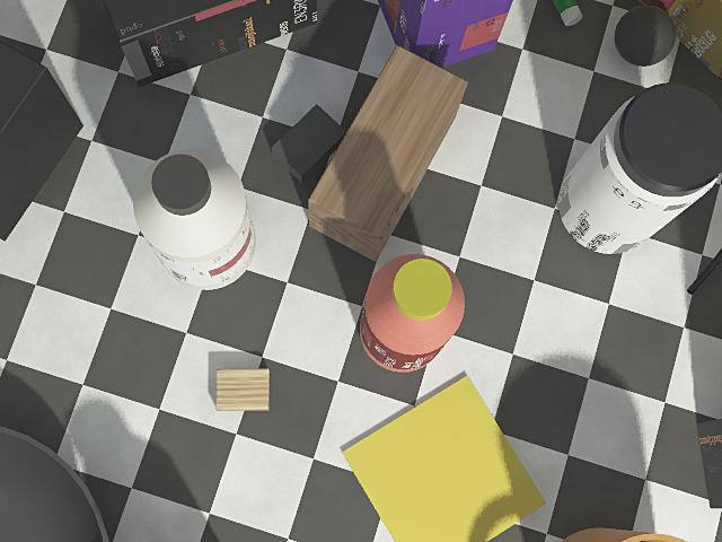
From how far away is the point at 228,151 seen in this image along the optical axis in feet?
2.343

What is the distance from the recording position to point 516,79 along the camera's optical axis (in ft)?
2.402

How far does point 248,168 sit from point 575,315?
0.766 ft

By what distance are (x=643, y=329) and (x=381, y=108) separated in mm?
222

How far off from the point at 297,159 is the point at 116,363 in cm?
17.2

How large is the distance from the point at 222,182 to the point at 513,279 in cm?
21.3

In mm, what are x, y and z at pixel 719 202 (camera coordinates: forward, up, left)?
(719, 45, -238)

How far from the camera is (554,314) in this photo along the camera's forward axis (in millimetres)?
700

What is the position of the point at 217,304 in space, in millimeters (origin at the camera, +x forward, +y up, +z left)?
(693, -21, 92)

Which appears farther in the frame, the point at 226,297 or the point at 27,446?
the point at 226,297

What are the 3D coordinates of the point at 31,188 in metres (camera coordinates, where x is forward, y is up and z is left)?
(0.688, 0.053, 0.209)

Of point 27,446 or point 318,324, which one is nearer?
point 27,446

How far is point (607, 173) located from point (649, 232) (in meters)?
0.071

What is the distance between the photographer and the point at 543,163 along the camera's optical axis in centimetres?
72.1

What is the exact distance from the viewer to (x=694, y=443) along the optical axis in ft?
2.251

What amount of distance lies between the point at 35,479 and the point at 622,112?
1.317ft

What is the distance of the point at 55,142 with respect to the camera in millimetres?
686

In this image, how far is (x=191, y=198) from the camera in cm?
56.5

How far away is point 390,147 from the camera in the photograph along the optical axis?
2.131 feet

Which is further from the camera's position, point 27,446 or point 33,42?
point 33,42

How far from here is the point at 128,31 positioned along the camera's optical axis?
0.650 metres
